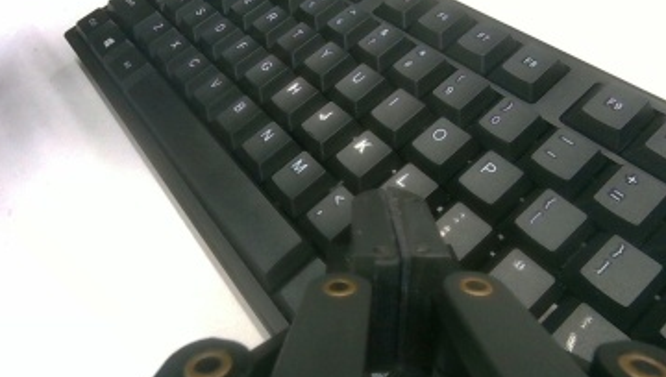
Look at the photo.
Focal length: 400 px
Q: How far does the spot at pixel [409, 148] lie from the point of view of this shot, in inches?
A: 4.8 inches
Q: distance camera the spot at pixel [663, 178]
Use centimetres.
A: 10.2 centimetres
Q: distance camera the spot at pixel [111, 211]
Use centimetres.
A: 16.3 centimetres
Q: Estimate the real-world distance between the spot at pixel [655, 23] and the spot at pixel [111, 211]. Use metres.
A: 0.228 metres
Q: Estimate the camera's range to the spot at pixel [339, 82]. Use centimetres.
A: 14.2 centimetres
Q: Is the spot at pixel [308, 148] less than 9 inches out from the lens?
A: yep
